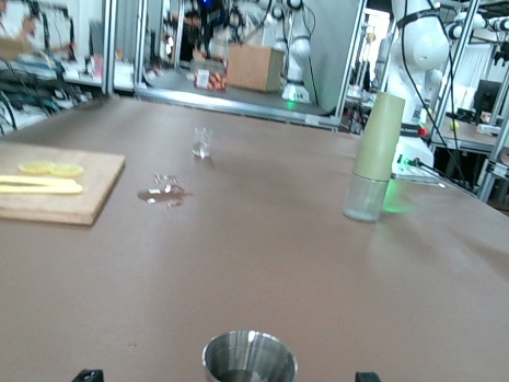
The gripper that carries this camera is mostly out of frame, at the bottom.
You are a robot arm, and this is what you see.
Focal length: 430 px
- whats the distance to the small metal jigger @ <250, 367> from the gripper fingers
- Roughly 57 millimetres.
